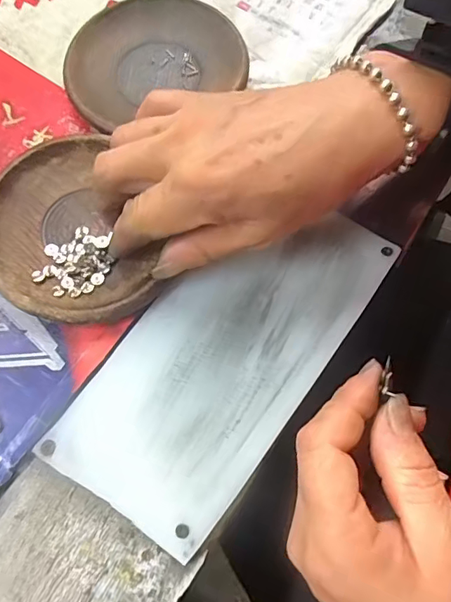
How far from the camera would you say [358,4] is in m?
0.336

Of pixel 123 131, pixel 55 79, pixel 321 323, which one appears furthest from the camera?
pixel 55 79

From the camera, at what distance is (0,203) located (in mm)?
271

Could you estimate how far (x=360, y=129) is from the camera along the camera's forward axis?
0.655 feet

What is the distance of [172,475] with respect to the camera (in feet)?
0.757

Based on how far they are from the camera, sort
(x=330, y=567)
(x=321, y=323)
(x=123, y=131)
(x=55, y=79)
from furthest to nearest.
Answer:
(x=55, y=79) > (x=321, y=323) > (x=123, y=131) > (x=330, y=567)

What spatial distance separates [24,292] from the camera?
251mm

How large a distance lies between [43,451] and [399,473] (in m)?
0.164

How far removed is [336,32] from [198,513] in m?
0.317

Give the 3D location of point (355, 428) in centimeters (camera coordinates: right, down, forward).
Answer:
(4.9, 4.8, 17.9)

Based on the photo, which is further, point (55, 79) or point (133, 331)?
point (55, 79)

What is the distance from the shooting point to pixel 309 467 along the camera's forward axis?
17.3 cm

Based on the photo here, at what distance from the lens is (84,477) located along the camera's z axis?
0.753 ft

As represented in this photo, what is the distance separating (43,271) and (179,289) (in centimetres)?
7.6

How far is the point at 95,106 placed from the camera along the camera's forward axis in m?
0.296

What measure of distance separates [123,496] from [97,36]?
0.282m

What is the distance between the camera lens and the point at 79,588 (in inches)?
8.71

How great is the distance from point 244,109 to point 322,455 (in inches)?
5.73

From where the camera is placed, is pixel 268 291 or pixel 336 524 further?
pixel 268 291

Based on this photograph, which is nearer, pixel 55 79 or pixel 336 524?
pixel 336 524

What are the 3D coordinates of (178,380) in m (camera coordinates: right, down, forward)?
(-0.024, 0.040, 0.242)

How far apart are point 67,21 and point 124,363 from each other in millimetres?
253

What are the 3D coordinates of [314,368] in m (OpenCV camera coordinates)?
(0.046, 0.035, 0.249)
